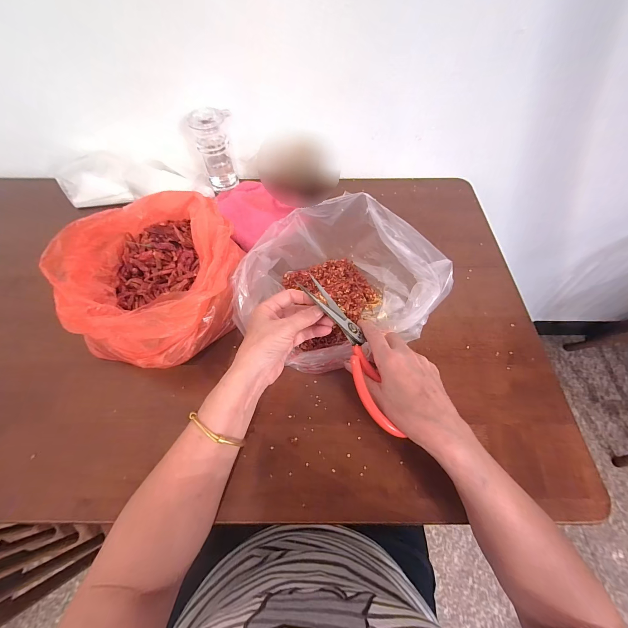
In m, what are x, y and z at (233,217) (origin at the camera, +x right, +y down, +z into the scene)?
(-0.140, -0.168, 0.491)

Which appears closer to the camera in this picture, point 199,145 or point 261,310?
point 261,310

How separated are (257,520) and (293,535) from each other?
0.408 ft

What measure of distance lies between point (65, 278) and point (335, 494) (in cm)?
41.2

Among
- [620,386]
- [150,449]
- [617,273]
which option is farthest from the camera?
[620,386]

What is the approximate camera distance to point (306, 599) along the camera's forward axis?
9.10 inches

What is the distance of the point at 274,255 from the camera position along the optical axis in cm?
39.7

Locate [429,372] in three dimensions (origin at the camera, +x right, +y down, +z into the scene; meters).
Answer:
(0.122, 0.061, 0.297)

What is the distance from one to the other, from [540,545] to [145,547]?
340 mm

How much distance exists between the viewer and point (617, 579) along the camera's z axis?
33.05 inches

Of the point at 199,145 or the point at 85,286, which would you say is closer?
the point at 85,286

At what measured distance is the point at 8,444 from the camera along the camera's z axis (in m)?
0.343

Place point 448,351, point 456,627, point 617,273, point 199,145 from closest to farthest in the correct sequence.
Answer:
1. point 448,351
2. point 199,145
3. point 456,627
4. point 617,273

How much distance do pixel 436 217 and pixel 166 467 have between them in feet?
1.879

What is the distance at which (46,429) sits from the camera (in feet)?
1.155

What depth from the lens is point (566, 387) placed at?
116.9 centimetres

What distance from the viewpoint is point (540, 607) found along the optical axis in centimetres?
25.1

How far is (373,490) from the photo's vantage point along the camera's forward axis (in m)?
0.316

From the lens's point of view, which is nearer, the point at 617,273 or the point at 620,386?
the point at 617,273

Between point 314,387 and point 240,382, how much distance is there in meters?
0.124

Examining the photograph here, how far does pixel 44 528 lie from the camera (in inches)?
22.01

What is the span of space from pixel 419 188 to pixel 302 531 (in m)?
0.648

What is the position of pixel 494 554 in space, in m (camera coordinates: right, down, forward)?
(0.173, 0.230, 0.270)
